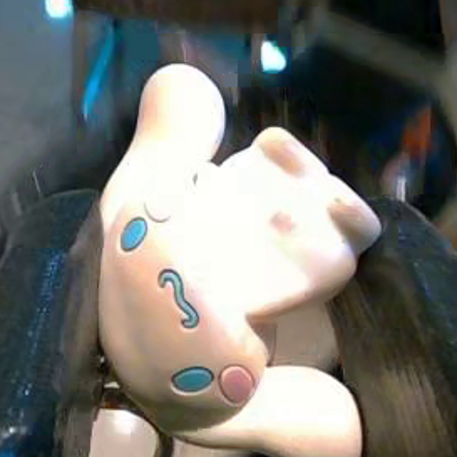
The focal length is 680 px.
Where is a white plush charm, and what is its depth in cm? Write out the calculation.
Position in the image: (215, 250)
Edge pixels: (103, 259), (346, 279)
Size in pixels = √((346 − 103)² + (279 − 259)²) = 244 px
True size ≈ 3.0 cm
Distance = focal length × true size ÷ size in pixels = 680 × 3.0 ÷ 244 = 8.4 cm
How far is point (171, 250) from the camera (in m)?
0.080
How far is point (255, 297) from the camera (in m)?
0.081
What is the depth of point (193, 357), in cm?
7.9
